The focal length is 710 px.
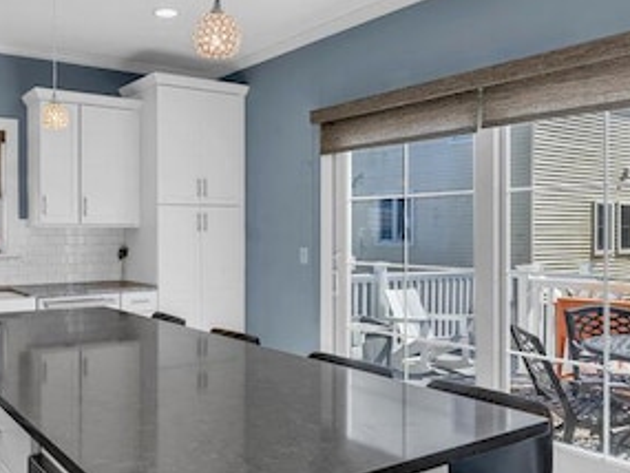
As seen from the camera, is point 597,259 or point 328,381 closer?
point 328,381

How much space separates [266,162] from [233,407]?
3783 millimetres

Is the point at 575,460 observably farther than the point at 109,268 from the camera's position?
No

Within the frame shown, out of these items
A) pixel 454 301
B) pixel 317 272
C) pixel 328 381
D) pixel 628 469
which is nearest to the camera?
pixel 328 381

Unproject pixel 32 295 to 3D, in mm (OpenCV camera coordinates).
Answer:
(-1903, 393, 4528)

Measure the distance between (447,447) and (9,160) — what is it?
4436mm

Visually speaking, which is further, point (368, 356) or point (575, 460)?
point (368, 356)

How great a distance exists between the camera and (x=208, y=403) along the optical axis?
1692 millimetres

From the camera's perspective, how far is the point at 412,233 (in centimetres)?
424

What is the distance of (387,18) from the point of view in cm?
428

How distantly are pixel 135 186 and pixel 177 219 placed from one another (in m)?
0.45

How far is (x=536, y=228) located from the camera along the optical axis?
3607 millimetres

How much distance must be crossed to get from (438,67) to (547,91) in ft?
2.31

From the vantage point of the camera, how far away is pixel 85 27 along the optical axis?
15.0 ft

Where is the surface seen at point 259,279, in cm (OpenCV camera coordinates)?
(-44, 33, 539)

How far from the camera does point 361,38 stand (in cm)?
446

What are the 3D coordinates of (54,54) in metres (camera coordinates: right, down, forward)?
(-1.96, -1.37, 5.08)

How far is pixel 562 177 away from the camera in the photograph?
3.51m

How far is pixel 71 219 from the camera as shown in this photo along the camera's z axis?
4960 mm

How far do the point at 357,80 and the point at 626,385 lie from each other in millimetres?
2297

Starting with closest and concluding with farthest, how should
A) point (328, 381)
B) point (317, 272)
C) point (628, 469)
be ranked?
point (328, 381) < point (628, 469) < point (317, 272)

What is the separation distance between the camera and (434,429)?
5.05 feet

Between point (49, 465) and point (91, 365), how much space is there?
2.18 feet
